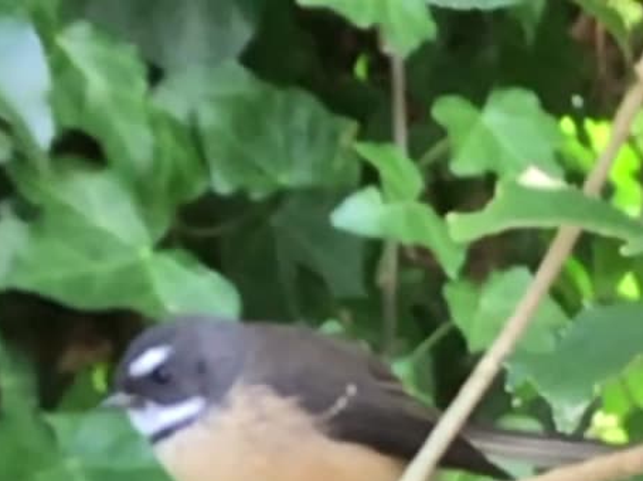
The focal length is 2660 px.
Tell me how far into the scene the bird at column 293, row 425 sits, measured from the camera. Give it in m.
0.805 meters

